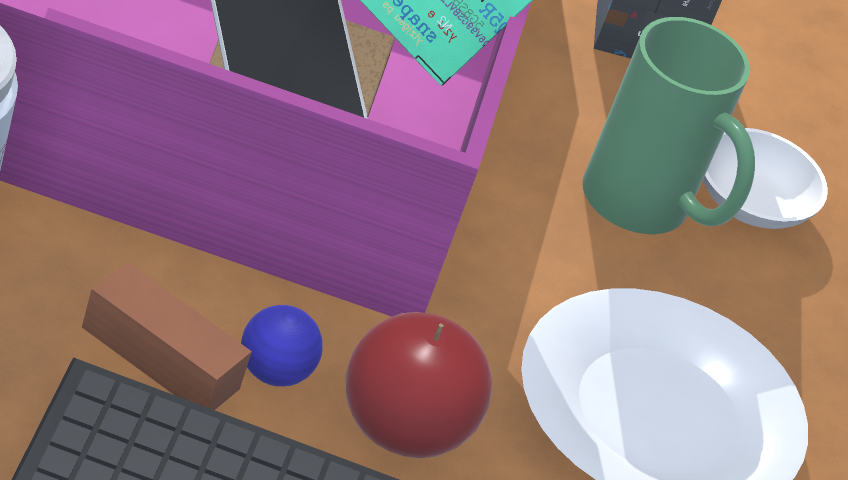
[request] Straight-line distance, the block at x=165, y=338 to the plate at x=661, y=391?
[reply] My estimate is 0.28 meters.
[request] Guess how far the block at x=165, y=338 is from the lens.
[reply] Approximately 1.50 meters.
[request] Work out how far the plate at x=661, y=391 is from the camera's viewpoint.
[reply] The camera is 1.60 meters from the plate at x=661, y=391.
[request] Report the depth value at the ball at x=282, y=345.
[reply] It's roughly 1.51 meters from the lens.
